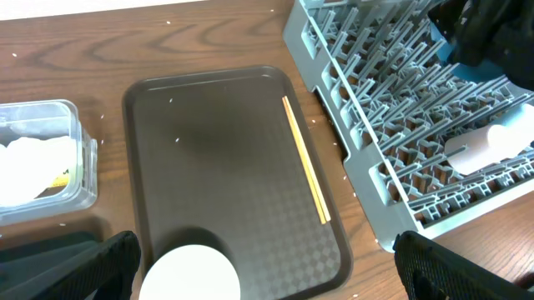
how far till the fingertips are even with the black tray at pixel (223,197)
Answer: Around 28.3 cm to go.
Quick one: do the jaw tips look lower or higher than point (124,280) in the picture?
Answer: The jaw tips are higher in the picture.
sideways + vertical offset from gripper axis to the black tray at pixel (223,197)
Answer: You'd move 7.3 cm to the left and 18.3 cm down.
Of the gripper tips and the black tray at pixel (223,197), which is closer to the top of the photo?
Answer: The black tray at pixel (223,197) is nearer the top of the photo than the gripper tips.
